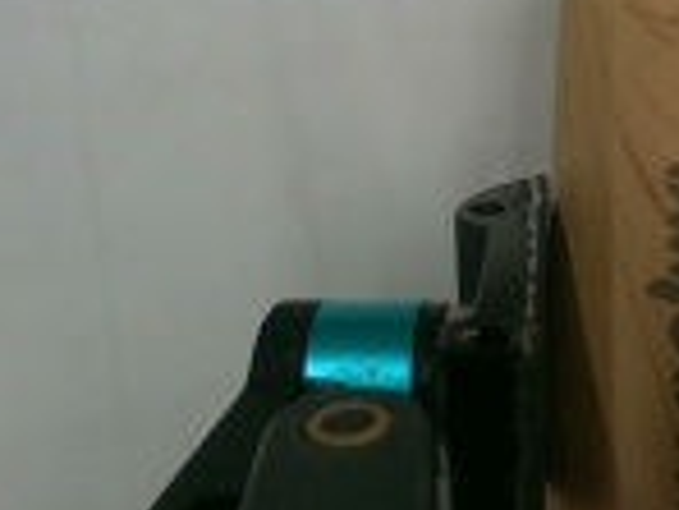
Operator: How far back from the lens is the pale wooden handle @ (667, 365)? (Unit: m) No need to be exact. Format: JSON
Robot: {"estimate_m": 0.08}
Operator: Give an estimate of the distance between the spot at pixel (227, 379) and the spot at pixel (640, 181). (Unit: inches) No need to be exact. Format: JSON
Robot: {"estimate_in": 2}
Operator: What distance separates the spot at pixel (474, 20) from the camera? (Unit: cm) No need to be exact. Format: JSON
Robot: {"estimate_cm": 12}
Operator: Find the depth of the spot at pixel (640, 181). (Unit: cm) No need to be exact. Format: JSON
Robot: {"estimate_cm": 9}
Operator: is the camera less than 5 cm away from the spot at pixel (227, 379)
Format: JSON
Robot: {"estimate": false}
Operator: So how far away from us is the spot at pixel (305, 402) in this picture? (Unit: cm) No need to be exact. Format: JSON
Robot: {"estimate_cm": 7}
